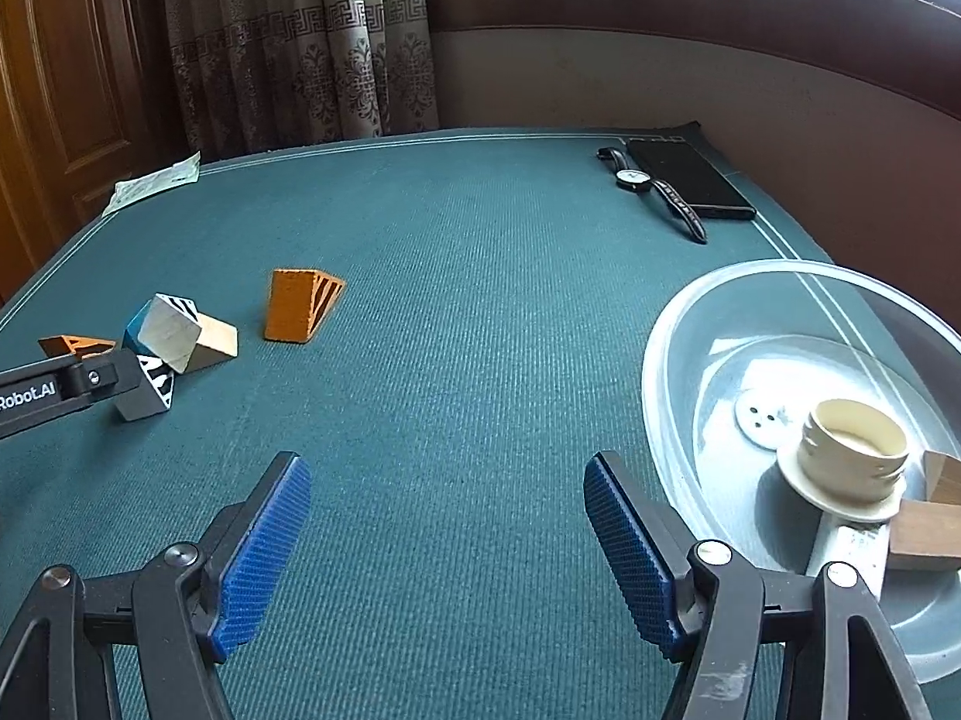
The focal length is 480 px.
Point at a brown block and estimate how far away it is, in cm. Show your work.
Location: (303, 295)
Endpoints: (299, 342), (310, 269)
Span in pixels = √((310 - 299)² + (342 - 269)²) = 74 px
Real span ≈ 4.1 cm
Distance = focal length · real span / span in pixels = 480 · 4.1 / 74 = 26.6 cm
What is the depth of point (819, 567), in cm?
10.8
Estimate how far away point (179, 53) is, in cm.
76.1
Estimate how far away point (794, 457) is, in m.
0.148
